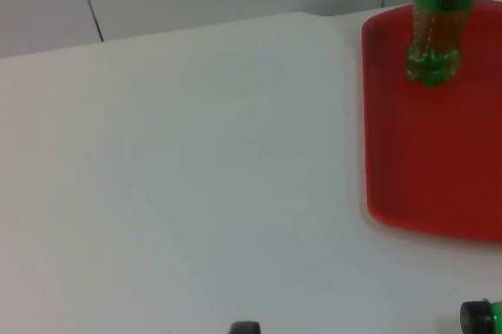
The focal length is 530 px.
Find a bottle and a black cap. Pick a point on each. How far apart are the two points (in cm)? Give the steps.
Bottle: at (442, 14), depth ≈ 55.2 cm
Black cap: at (477, 314), depth ≈ 39.7 cm
Gap across the image ≈ 27.9 cm
Depth gap = 55.2 − 39.7 = 15.5 cm
Straight-line distance = √(gap across the image² + depth gap²) = √(27.9² + 15.5²) = 31.9 cm
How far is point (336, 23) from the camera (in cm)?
72.3
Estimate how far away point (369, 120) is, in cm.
57.6
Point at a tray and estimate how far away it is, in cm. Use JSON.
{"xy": [457, 150], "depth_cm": 55.3}
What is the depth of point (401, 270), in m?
0.465
